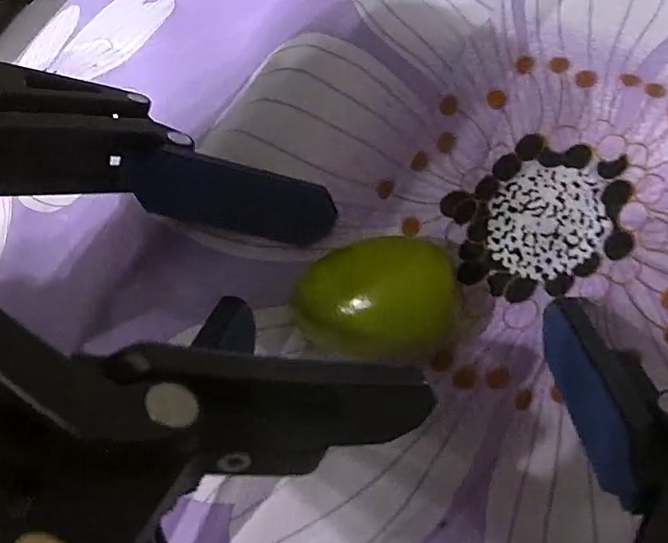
How far is the point at (3, 76) from where the picture was taken in mm? Leave out the unit. -> 106
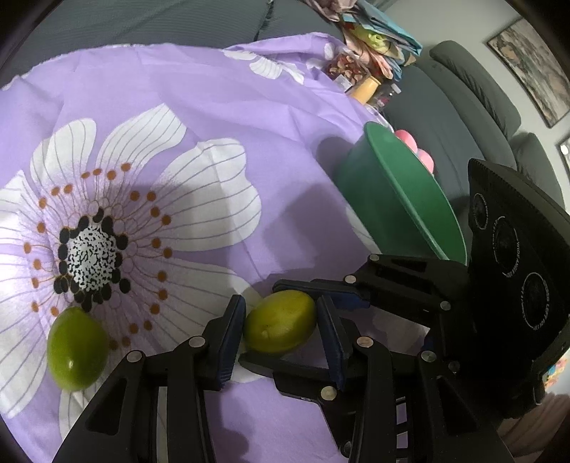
How far is the point at (387, 256) from where the picture was taken in mm? Leave out the unit. -> 140
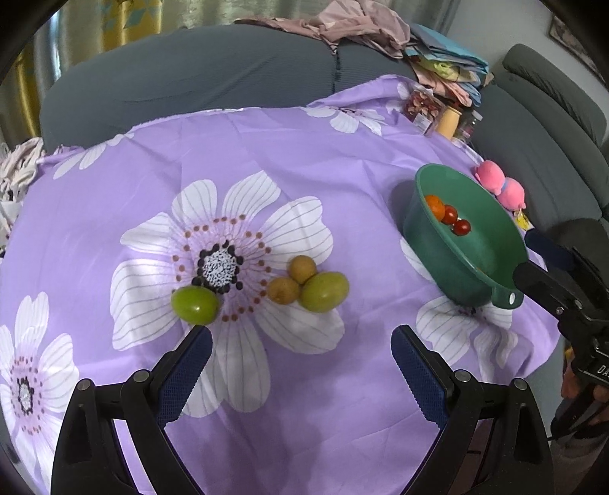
How far is the point at (445, 243) from where the picture was taken in mm? Leave out the unit. -> 192
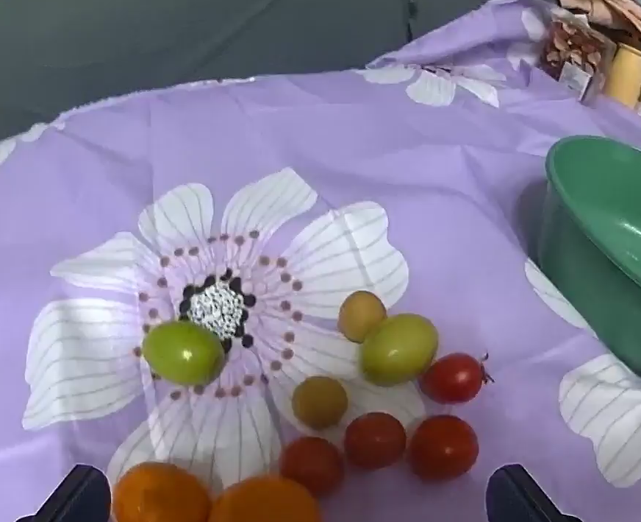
How far is the point at (612, 232) from where the picture was taken in mm? Leave out the unit. -> 326
